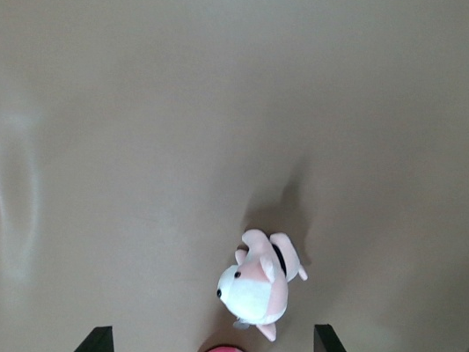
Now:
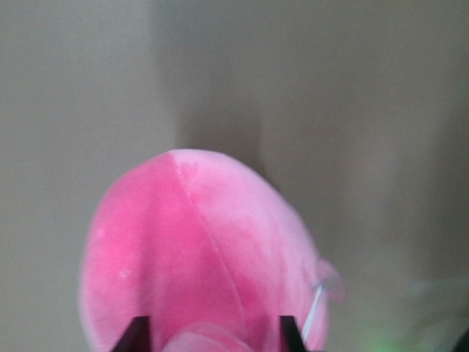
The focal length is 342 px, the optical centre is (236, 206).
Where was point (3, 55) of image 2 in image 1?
[152, 109]
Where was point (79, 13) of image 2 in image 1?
[216, 99]
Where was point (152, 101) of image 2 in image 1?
[243, 171]
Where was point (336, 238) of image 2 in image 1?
[340, 308]
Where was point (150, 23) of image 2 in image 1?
[264, 120]
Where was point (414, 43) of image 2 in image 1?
[461, 195]
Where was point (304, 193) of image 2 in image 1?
[329, 268]
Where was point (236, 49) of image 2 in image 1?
[319, 157]
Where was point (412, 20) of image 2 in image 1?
[466, 179]
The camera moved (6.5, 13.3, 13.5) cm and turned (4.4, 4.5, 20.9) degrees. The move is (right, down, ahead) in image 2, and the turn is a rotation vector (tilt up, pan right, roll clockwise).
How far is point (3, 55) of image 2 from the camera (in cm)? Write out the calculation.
Match in image 1: (152, 109)
Lens distortion: small
Corrected for the turn = (152, 109) rotated by (-4.4, -4.5, -20.9) degrees = (100, 175)
Parallax in y = 175 − 55 = 120 px
Pixels from centre = 175 − 206 = -31 px
Depth = (focal length × move down − pixels from centre × move ahead) ÷ parallax = (342 × 13.3 − (-31) × 13.5) ÷ 120 = (4548.6 − (-418.5)) ÷ 120 = 4967.1 ÷ 120 = 41.4 cm
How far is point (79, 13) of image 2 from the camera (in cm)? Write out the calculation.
Match in image 1: (216, 99)
Lens distortion: small
Corrected for the turn = (216, 99) rotated by (-4.4, -4.5, -20.9) degrees = (158, 144)
Parallax in y = 144 − 13 = 131 px
Pixels from centre = 144 − 206 = -62 px
Depth = (focal length × move down − pixels from centre × move ahead) ÷ parallax = (342 × 13.3 − (-62) × 13.5) ÷ 131 = (4548.6 − (-837)) ÷ 131 = 5385.6 ÷ 131 = 41.1 cm
